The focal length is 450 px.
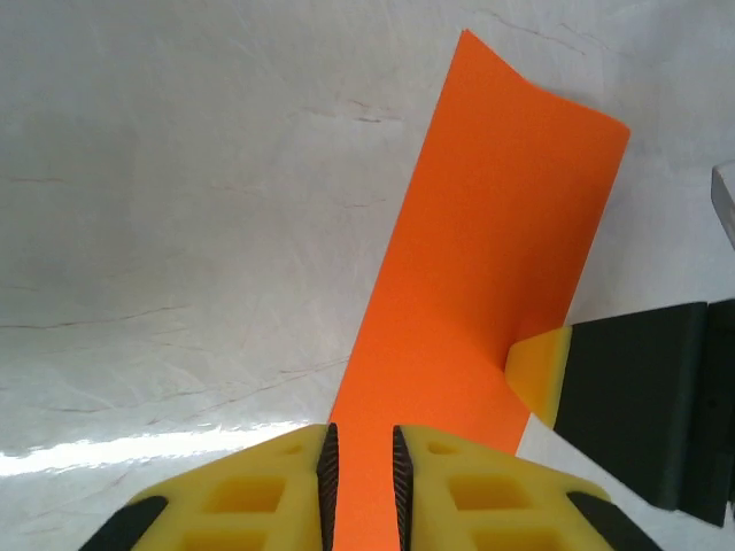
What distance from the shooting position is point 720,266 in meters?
0.312

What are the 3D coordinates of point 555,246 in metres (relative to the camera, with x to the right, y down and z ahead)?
(0.089, -0.014, 0.207)

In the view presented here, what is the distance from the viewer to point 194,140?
117mm

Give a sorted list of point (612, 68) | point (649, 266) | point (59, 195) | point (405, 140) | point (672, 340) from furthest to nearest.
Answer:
point (649, 266)
point (612, 68)
point (405, 140)
point (672, 340)
point (59, 195)

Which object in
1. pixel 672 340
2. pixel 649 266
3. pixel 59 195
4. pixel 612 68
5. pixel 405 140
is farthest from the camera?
pixel 649 266

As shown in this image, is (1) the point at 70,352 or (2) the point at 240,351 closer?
(1) the point at 70,352

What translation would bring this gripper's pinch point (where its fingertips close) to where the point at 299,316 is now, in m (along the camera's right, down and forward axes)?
(-0.020, -0.023, 0.051)

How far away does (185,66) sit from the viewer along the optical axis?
0.369 ft

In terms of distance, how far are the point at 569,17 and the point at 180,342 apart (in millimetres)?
192

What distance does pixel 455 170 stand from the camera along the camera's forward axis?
16.6cm

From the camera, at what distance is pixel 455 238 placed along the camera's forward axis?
0.565ft

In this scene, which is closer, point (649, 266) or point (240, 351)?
point (240, 351)

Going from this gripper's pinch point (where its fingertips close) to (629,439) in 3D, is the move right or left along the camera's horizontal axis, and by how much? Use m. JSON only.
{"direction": "right", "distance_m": 0.079}

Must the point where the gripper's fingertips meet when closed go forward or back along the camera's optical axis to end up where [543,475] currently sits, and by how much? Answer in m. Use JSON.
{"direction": "back", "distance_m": 0.025}

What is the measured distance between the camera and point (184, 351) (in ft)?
0.415

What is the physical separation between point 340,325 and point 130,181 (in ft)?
0.251

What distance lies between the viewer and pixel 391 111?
0.481 feet

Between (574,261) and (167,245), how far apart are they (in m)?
0.184

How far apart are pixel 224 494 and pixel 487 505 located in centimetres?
4.1

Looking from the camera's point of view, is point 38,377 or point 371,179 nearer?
point 38,377

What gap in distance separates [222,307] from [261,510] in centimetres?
6.9

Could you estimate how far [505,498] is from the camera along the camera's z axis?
0.068m

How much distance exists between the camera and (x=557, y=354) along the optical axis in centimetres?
15.3

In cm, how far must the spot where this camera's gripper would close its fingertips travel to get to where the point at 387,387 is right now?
7.7

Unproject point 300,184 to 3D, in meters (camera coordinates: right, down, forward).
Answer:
(-0.018, -0.028, 0.135)

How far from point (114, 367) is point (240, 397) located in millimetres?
37

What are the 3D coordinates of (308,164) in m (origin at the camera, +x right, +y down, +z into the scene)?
(-0.016, -0.034, 0.135)
